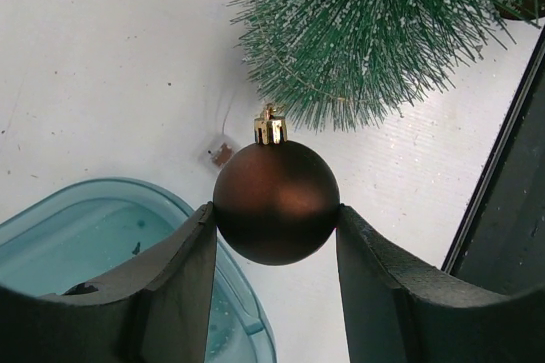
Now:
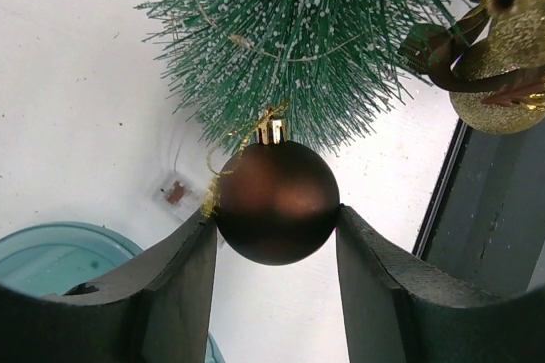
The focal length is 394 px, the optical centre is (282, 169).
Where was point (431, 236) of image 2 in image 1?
[480, 211]
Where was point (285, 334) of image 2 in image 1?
[326, 302]
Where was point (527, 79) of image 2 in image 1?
moved
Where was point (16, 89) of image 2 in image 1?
[68, 46]
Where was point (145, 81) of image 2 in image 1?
[195, 40]
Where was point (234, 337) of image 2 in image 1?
[275, 302]
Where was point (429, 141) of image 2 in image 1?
[484, 112]
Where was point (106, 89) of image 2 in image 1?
[156, 48]
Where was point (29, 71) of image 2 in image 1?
[81, 28]
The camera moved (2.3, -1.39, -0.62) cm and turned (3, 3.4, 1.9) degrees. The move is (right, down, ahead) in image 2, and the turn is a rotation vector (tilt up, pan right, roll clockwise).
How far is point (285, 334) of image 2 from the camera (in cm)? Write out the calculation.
In image 1: (326, 302)
Lens distortion: small
Corrected for the turn = (326, 302) rotated by (-3, -3.4, -1.9) degrees = (308, 323)
Shift in x = 308 - 285 = 23 px
Pixels from centre = 308 - 282 = 26 px
Depth = (focal length * move right - pixels from centre * move ahead) / shift = (394 * 2.3 - 26 * (-0.62)) / 23 = (906.2 - (-16.12)) / 23 = 922.32 / 23 = 40.1 cm
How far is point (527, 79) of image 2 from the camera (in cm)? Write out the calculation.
In image 1: it moved, so can't triangulate
Estimated depth: about 12.2 cm
